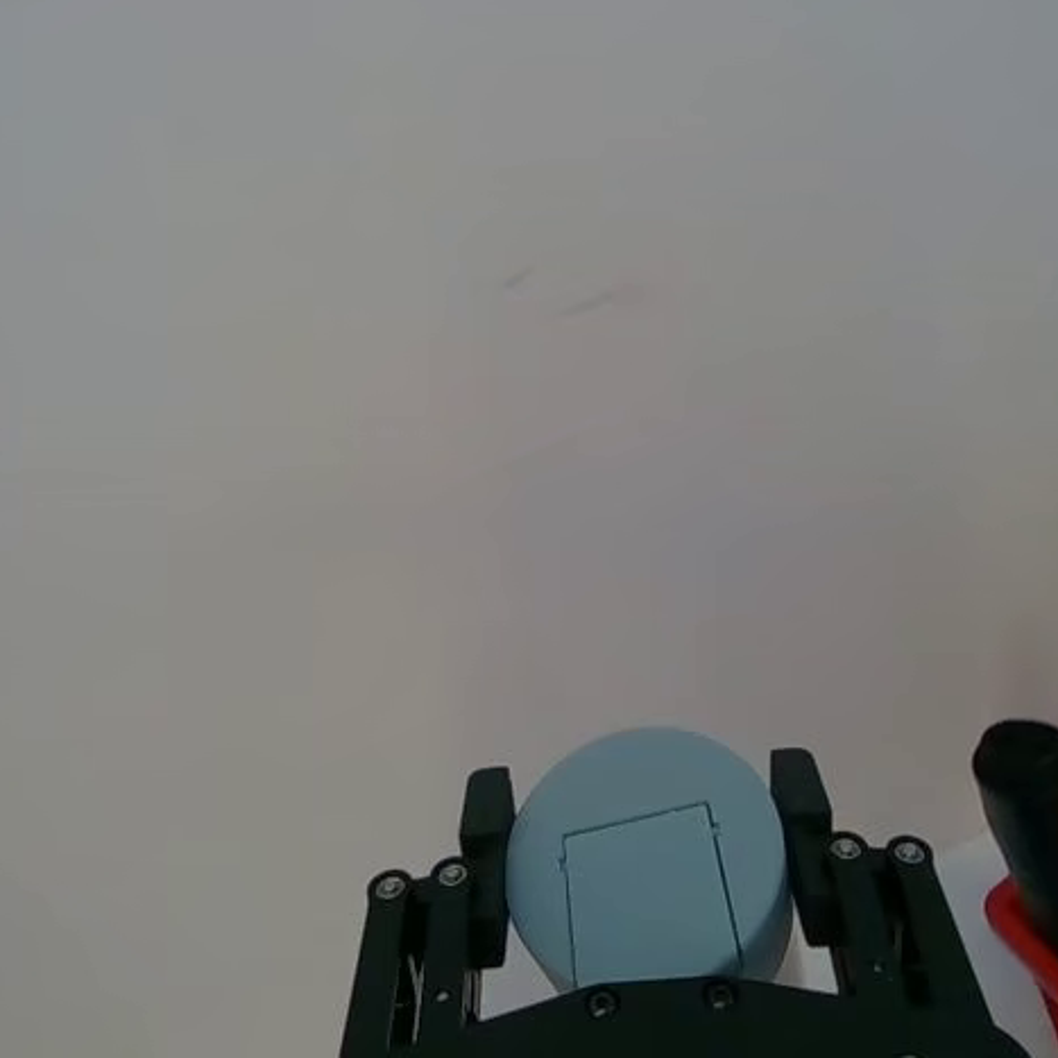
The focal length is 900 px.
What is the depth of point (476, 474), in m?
0.382
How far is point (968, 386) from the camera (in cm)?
42.5
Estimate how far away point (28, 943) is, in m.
0.390
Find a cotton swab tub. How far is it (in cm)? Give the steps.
Pixel: (649, 889)
Endpoints: (509, 865), (785, 849)
Apparent span = √((785 − 509)² + (865 − 849)²) = 276 px
Real span ≈ 5.1 cm
Distance = focal length × real span ÷ apparent span = 900 × 5.1 ÷ 276 = 16.6 cm
